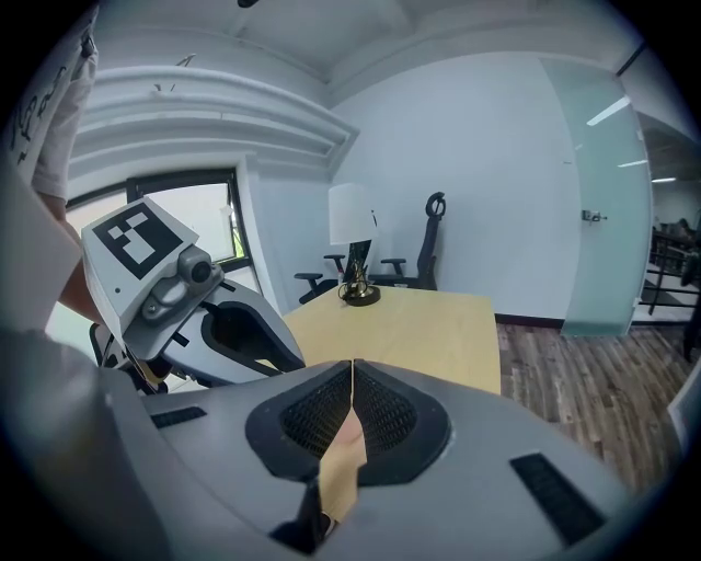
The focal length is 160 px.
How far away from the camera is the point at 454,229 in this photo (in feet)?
4.068

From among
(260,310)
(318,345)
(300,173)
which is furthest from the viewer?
(300,173)

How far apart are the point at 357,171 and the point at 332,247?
0.895m

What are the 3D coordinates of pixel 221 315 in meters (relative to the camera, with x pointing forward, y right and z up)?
(0.124, -0.116, -0.032)

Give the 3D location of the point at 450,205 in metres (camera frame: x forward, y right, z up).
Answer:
(1.192, 0.826, 0.618)

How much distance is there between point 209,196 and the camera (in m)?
1.167

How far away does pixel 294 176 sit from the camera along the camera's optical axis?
147.8 cm

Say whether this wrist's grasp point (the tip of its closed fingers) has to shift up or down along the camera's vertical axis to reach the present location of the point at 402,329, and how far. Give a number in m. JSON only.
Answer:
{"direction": "down", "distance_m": 0.069}

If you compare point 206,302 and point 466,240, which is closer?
point 206,302

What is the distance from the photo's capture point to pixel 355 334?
0.401m

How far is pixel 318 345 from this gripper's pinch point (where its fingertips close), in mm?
304

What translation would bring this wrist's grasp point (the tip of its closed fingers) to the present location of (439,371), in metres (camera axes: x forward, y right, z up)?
(0.143, 0.162, -0.110)

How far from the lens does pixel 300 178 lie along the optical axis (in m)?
1.534

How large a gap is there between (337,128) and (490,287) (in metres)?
2.150

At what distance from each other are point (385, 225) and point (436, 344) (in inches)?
58.14

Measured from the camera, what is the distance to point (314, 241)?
1750 mm

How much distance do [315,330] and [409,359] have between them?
26.1 centimetres

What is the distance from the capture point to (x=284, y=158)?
136.0 centimetres

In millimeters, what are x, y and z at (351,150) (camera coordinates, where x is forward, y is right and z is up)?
(1523, -6, 1393)

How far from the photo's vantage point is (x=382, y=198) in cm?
152.8

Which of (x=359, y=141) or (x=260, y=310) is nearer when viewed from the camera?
(x=260, y=310)

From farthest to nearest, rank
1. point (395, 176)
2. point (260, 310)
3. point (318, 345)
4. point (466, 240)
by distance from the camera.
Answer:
point (395, 176) → point (466, 240) → point (318, 345) → point (260, 310)

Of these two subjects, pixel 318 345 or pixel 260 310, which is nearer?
pixel 260 310

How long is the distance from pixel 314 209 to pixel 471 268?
1653mm

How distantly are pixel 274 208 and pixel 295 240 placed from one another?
1.186ft

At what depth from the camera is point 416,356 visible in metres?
0.296

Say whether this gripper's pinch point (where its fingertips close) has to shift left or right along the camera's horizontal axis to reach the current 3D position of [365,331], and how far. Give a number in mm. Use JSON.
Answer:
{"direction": "right", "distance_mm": 42}
